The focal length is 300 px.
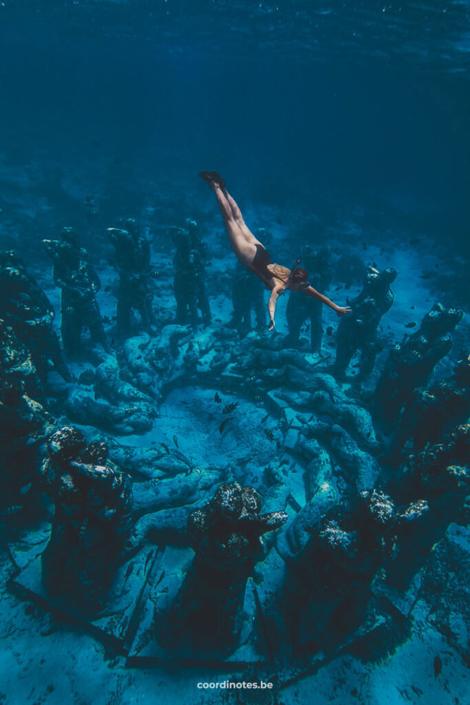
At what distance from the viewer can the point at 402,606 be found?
17.5 feet

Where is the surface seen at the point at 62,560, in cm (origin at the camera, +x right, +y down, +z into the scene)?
(-261, 314, 455)

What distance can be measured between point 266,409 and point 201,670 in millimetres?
5514

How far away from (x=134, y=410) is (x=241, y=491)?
4862mm

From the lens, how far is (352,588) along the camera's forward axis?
408 centimetres

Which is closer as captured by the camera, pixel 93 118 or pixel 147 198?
pixel 147 198

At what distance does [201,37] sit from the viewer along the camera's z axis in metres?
34.8

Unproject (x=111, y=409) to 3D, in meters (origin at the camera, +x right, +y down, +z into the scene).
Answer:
(-3.15, 1.44, 7.65)

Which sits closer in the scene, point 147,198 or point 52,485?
point 52,485

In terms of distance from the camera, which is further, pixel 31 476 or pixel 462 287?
pixel 462 287

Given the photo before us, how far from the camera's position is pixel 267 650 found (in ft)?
14.9

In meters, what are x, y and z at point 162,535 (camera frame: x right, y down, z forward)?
(-1.34, 3.36, 5.51)

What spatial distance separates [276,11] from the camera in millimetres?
23125

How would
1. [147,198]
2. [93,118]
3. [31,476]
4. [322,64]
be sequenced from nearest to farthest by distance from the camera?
1. [31,476]
2. [147,198]
3. [322,64]
4. [93,118]

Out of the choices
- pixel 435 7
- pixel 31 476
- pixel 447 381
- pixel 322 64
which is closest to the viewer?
pixel 31 476

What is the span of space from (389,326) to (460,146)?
77.1m

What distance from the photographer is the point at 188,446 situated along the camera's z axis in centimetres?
795

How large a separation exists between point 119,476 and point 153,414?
383cm

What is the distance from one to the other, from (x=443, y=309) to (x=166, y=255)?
57.1 ft

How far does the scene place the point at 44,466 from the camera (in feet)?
14.0

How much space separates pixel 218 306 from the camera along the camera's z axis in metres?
15.9

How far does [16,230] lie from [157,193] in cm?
1361

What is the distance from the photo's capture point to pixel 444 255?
80.8 ft
